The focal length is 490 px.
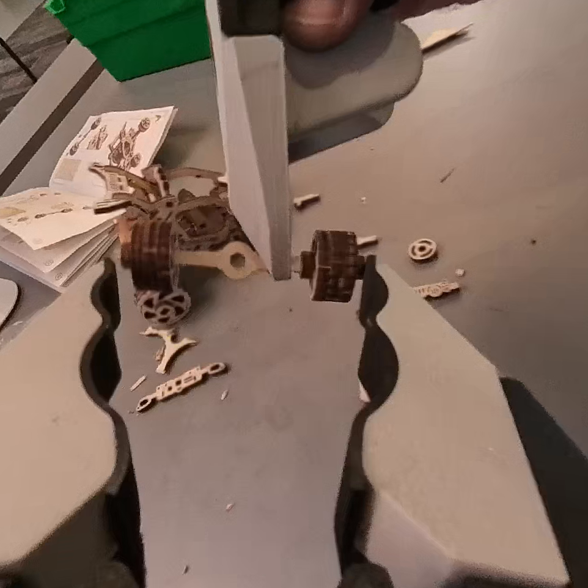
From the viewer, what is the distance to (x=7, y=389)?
0.266 ft

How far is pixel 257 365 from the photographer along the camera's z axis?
9.86 inches

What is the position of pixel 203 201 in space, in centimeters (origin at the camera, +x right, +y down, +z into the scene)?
(-5.2, -5.1, 27.4)

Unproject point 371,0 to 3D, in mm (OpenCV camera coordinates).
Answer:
(19, -75, 132)

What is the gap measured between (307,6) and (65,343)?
4.00 inches

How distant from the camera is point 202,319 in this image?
0.285m

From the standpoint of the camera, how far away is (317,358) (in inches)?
9.39

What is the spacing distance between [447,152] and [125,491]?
10.32 inches

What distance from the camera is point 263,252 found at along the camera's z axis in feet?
0.473

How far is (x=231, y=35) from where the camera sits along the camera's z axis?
4.82 inches

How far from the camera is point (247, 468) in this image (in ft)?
0.716

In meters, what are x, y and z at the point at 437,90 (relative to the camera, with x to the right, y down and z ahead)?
(0.086, -0.124, 0.319)

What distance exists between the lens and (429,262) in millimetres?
246

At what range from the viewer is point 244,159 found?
135 millimetres

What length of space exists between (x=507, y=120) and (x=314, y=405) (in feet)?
0.607
